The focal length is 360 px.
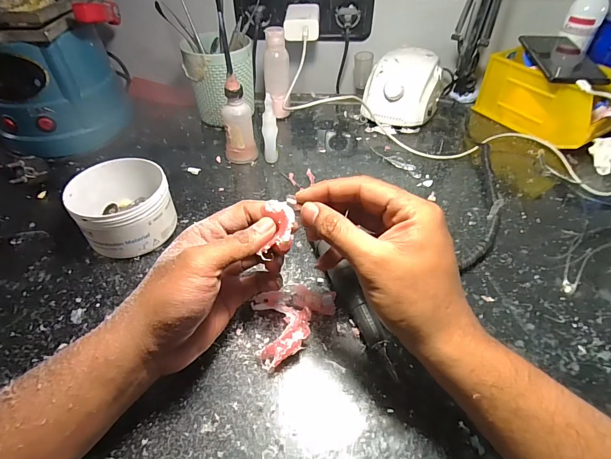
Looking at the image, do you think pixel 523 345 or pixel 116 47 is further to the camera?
pixel 116 47

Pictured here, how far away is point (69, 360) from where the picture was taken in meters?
0.21

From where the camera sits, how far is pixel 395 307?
0.715ft

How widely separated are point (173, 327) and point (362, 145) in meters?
0.39

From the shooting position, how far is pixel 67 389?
0.673ft

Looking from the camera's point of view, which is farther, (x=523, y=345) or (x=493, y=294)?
(x=493, y=294)

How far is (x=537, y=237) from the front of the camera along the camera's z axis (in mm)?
392

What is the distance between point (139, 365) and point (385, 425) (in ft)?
0.57

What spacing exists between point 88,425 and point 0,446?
0.04 meters

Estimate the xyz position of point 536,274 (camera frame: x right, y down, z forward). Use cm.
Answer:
(22.9, 4.4, 35.6)

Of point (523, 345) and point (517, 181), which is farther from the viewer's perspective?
point (517, 181)

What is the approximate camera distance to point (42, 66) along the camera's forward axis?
417 millimetres

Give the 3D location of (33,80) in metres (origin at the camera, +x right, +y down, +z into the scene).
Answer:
(-0.320, -0.174, 0.422)

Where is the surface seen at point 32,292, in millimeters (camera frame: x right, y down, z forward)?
(-255, 59, 337)

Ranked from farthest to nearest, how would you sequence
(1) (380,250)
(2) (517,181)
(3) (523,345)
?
1. (2) (517,181)
2. (3) (523,345)
3. (1) (380,250)

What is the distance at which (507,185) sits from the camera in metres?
0.46

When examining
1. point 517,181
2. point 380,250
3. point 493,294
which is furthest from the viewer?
point 517,181

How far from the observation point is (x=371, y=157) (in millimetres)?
497

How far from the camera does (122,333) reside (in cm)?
22.2

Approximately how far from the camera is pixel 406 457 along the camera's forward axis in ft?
0.80

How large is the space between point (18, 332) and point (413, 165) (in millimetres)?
457

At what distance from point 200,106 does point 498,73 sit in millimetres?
450

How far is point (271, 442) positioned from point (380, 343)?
0.11 metres
